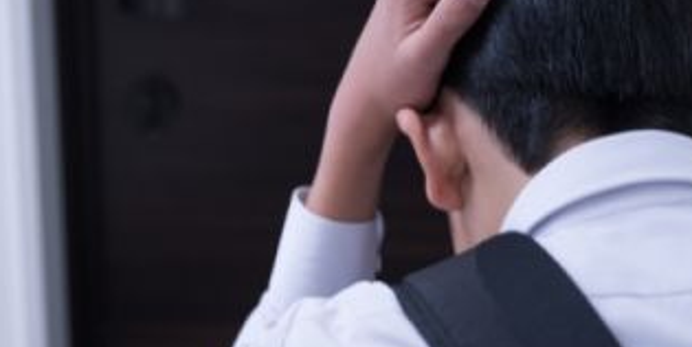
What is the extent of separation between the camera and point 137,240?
166cm

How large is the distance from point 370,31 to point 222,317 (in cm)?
99

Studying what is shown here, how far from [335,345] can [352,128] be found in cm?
24

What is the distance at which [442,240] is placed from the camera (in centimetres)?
163

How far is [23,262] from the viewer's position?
5.13 ft

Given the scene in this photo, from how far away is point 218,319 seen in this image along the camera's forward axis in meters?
1.69

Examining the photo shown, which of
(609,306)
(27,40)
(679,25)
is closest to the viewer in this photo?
(609,306)

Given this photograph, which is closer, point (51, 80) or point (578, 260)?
point (578, 260)

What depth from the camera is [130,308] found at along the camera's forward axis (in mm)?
1686

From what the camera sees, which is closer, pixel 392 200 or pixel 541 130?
pixel 541 130

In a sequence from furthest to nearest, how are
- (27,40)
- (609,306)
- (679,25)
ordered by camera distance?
1. (27,40)
2. (679,25)
3. (609,306)

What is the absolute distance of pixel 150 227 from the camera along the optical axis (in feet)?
5.42

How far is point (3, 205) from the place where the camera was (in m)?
1.57

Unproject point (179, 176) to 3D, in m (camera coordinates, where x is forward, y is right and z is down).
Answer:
(1.62, -0.23, 0.00)

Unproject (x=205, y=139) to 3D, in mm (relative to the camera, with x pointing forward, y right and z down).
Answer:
(1602, -188, -46)

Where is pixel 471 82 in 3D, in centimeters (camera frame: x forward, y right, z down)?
(70, 7, -5)

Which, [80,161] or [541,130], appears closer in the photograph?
[541,130]

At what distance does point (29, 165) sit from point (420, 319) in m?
1.04

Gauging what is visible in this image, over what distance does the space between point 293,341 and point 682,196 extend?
0.21 meters

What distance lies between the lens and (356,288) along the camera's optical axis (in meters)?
0.64

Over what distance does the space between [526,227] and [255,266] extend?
1046 mm

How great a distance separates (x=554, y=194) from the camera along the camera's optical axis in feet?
2.08

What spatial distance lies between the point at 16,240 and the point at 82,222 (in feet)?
0.32
